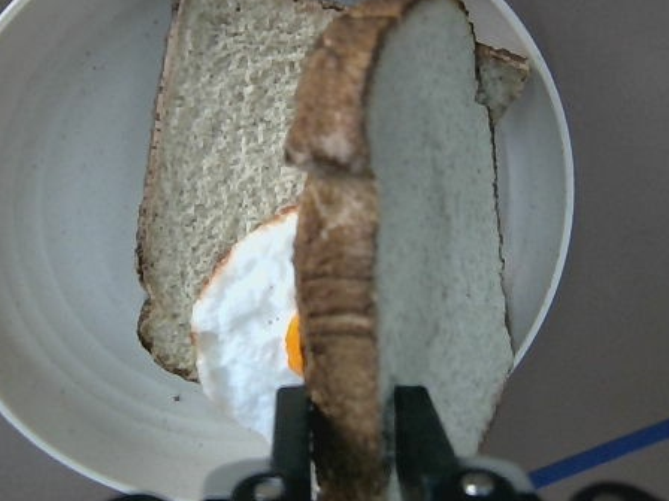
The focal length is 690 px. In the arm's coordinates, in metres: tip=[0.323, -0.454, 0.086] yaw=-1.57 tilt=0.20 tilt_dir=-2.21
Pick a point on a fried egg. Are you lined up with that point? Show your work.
Fried egg: at (245, 330)
Where the gripper would land: (352, 428)
Offset right in the picture ≈ -0.019 m
Offset up in the picture ≈ -0.005 m, ignoring height (the point only appears above the landing spot because of the viewpoint)
Picture right, in the arm's axes = (cos(yaw), sin(yaw)) = (cos(-1.57), sin(-1.57)) = (0.001, -1.000)
Picture up, in the arm's axes = (-sin(yaw), cos(yaw)) = (1.000, 0.001)
Move = offset right × picture right + offset up × picture up = -0.019 × (0.001, -1.000) + (-0.005) × (1.000, 0.001) = (-0.005, 0.019) m
Target = tip + move = (0.323, -0.454) + (-0.005, 0.019) = (0.318, -0.435) m
Distance to move = √((-0.005)² + 0.019²) = 0.01965 m
Lined up (within 0.02 m)? 0.01965 < 0.02, so yes
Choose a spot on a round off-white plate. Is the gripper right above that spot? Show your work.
Round off-white plate: at (15, 269)
Where the gripper would land: (352, 428)
Offset right in the picture ≈ -0.089 m
Offset up in the picture ≈ 0.018 m
Picture right, in the arm's axes = (cos(yaw), sin(yaw)) = (cos(-1.57), sin(-1.57)) = (0.001, -1.000)
Picture up, in the arm's axes = (-sin(yaw), cos(yaw)) = (1.000, 0.001)
Move = offset right × picture right + offset up × picture up = -0.089 × (0.001, -1.000) + 0.018 × (1.000, 0.001) = (0.018, 0.089) m
Target = tip + move = (0.323, -0.454) + (0.018, 0.089) = (0.341, -0.365) m
Distance to move = √(0.018² + 0.089²) = 0.091 m
Lined up (within 0.02 m)? 0.091 ≥ 0.02, so no
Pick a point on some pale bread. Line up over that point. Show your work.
Pale bread: at (427, 269)
Where the gripper would land: (352, 428)
Offset right in the picture ≈ 0.019 m
Offset up in the picture ≈ 0.037 m
Picture right, in the arm's axes = (cos(yaw), sin(yaw)) = (cos(-1.57), sin(-1.57)) = (0.001, -1.000)
Picture up, in the arm's axes = (-sin(yaw), cos(yaw)) = (1.000, 0.001)
Move = offset right × picture right + offset up × picture up = 0.019 × (0.001, -1.000) + 0.037 × (1.000, 0.001) = (0.037, -0.019) m
Target = tip + move = (0.323, -0.454) + (0.037, -0.019) = (0.360, -0.473) m
Distance to move = √(0.037² + (-0.019)²) = 0.042 m
Lined up before moving (within 0.02 m)? 0.042 ≥ 0.02, so no
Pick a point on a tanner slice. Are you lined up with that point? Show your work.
Tanner slice: at (233, 148)
Where the gripper would land: (352, 428)
Offset right in the picture ≈ -0.020 m
Offset up in the picture ≈ 0.054 m
Picture right, in the arm's axes = (cos(yaw), sin(yaw)) = (cos(-1.57), sin(-1.57)) = (0.001, -1.000)
Picture up, in the arm's axes = (-sin(yaw), cos(yaw)) = (1.000, 0.001)
Move = offset right × picture right + offset up × picture up = -0.020 × (0.001, -1.000) + 0.054 × (1.000, 0.001) = (0.054, 0.020) m
Target = tip + move = (0.323, -0.454) + (0.054, 0.020) = (0.377, -0.434) m
Distance to move = √(0.054² + 0.020²) = 0.058 m
Lined up (within 0.02 m)? 0.058 ≥ 0.02, so no
